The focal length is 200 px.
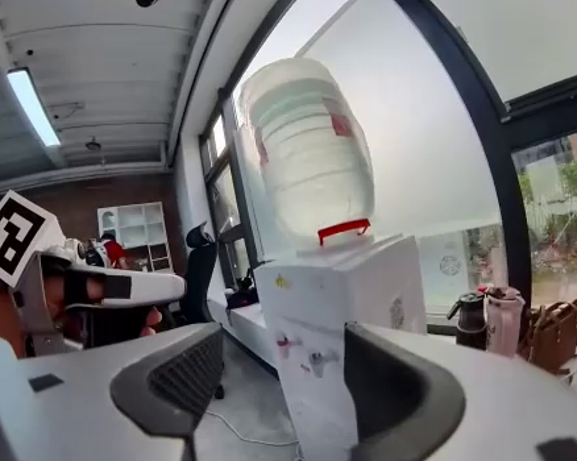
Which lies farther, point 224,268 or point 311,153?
point 224,268

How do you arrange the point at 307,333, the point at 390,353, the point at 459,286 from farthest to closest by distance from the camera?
the point at 459,286, the point at 307,333, the point at 390,353

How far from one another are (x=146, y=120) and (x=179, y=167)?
819 mm

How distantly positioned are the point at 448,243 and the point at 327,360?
73.2cm

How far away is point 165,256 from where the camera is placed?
9.114ft

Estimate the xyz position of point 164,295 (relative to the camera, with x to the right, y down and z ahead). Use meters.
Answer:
(-0.108, 0.058, 0.152)

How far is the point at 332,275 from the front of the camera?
27.8cm

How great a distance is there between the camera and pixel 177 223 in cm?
302.6

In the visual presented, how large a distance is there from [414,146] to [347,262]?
26.58 inches

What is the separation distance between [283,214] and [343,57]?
972 millimetres

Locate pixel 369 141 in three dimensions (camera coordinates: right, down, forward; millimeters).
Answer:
(367, -398, 826)

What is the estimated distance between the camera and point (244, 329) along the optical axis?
4.719ft

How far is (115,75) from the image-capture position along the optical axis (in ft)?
4.219

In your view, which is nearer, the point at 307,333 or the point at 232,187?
the point at 307,333

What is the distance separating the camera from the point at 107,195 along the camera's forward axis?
2448 mm

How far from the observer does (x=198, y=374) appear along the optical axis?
0.264 ft

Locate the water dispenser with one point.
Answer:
[332,329]

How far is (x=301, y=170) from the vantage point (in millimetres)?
377
